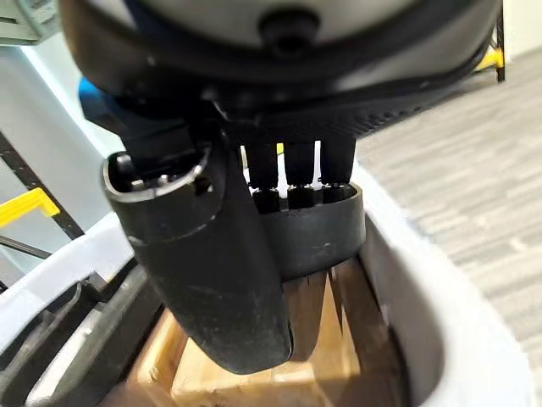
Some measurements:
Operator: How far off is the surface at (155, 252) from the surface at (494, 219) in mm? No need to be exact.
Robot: That's roughly 991 millimetres.
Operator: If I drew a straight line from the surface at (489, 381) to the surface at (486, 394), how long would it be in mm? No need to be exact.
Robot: It comes to 3 millimetres.
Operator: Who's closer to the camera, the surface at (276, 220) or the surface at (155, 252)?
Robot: The surface at (155, 252) is the nearer one.
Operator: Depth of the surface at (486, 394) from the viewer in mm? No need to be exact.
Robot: Depth: 66 millimetres.
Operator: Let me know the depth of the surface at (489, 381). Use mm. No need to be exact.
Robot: 66 millimetres or so.
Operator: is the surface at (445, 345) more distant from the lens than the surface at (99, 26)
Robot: yes
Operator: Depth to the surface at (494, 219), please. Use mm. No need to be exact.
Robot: Maybe 765 millimetres.
